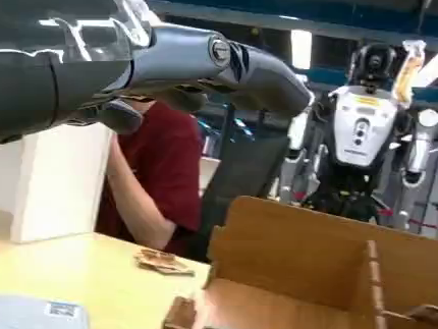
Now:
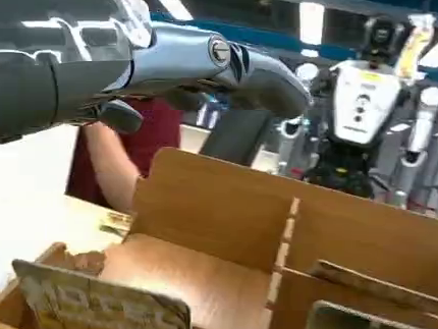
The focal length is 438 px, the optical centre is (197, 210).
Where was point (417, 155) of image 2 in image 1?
[417, 175]
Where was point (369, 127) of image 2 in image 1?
[369, 150]
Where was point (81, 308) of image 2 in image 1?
out of view
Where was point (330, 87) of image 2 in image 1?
[329, 112]
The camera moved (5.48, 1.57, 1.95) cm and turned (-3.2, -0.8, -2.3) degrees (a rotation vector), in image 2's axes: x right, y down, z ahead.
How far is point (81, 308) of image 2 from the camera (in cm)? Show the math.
Match in image 1: out of view, so can't triangulate
Depth: about 12.6 cm
